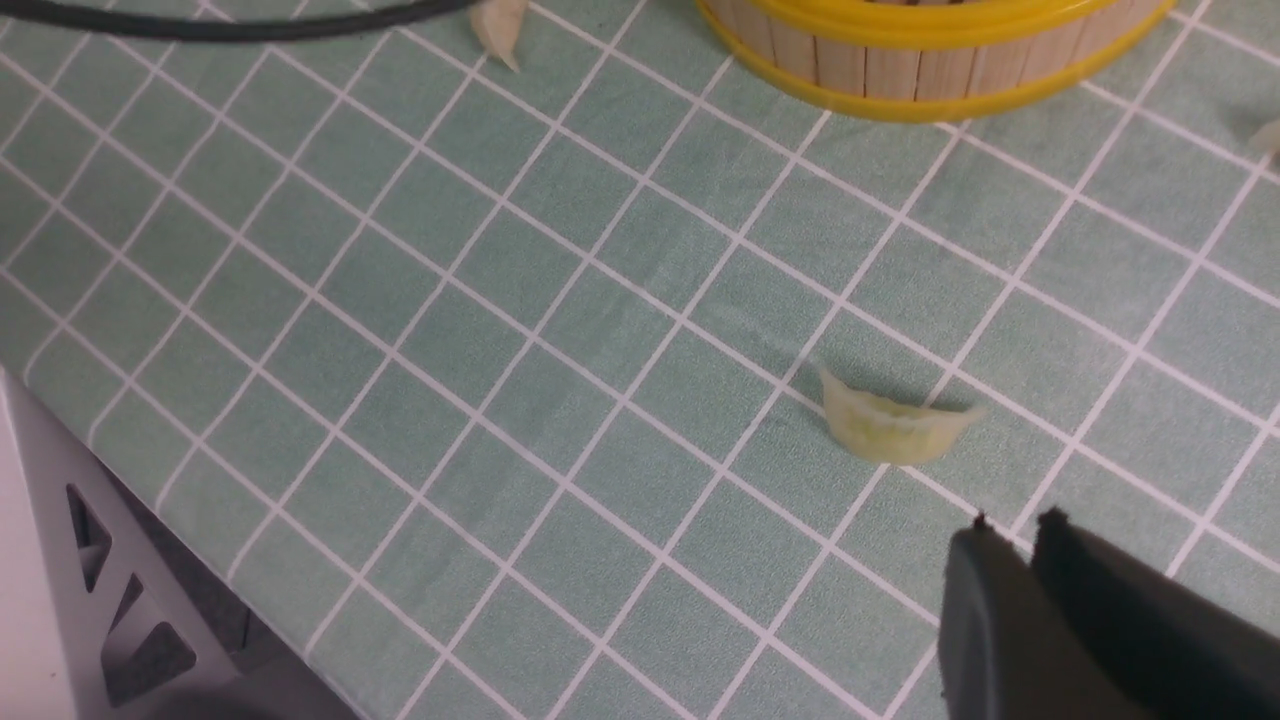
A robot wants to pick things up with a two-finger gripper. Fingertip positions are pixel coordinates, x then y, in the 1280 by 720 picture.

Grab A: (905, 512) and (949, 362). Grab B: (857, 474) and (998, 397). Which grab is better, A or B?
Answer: A

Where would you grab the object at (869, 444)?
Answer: [[869, 488], [901, 374]]

